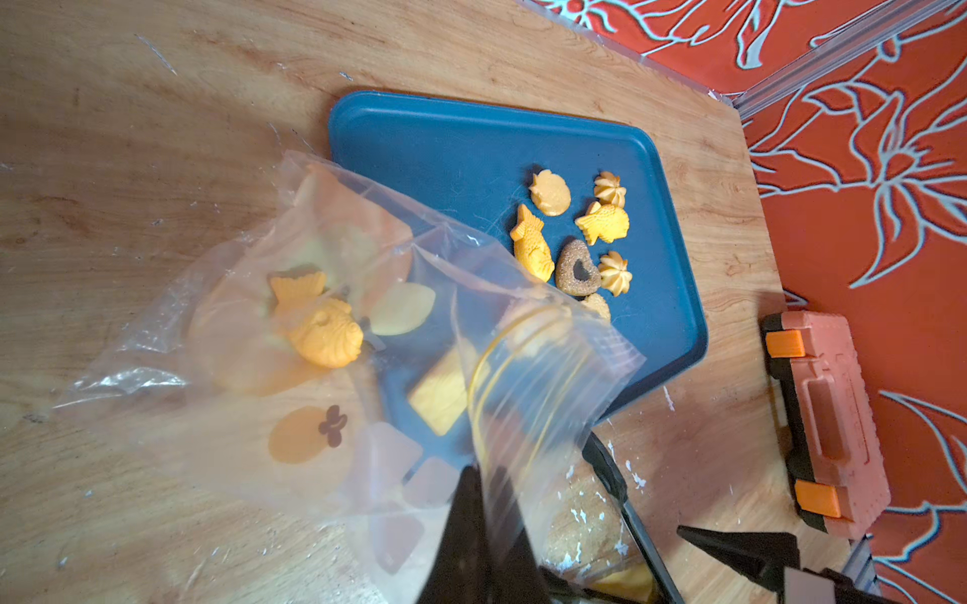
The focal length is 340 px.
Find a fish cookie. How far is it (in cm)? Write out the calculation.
Pixel: (602, 223)
Edges: (592, 204), (614, 240)
Span in pixels = sqrt((614 - 592)^2 + (240 - 204)^2) = 42 px
Physical span ≈ 4.0 cm
Distance = focal length * physical span / span in pixels = 340 * 4.0 / 42 = 32.4 cm
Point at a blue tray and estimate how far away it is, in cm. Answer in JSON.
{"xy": [458, 154], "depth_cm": 27.8}
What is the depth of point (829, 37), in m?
0.55
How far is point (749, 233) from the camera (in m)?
0.55
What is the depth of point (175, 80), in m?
0.19
